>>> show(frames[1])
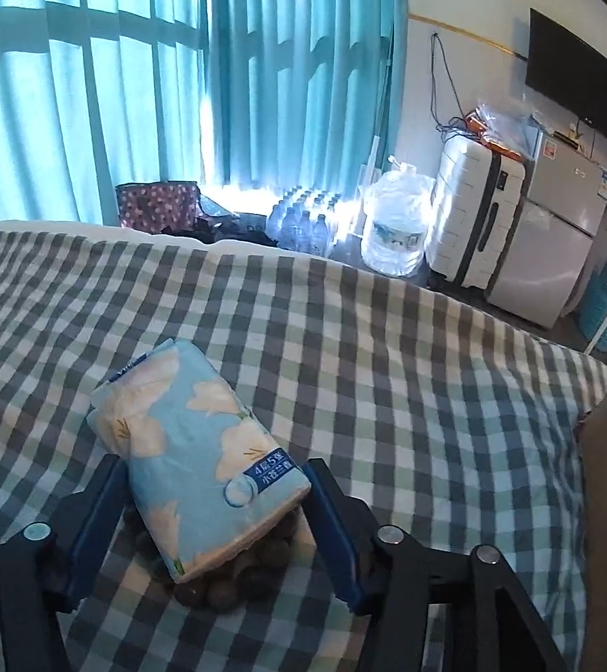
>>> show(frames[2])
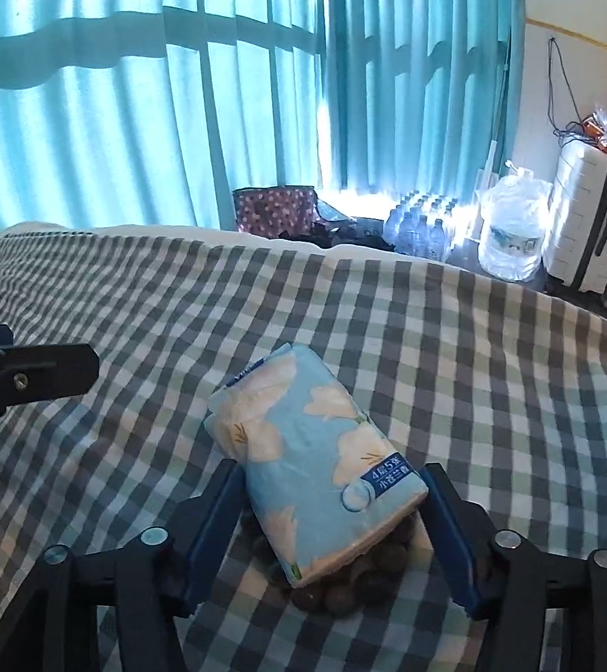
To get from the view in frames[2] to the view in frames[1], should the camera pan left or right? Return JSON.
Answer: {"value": "right"}
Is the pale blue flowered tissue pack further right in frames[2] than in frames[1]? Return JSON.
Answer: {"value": "yes"}
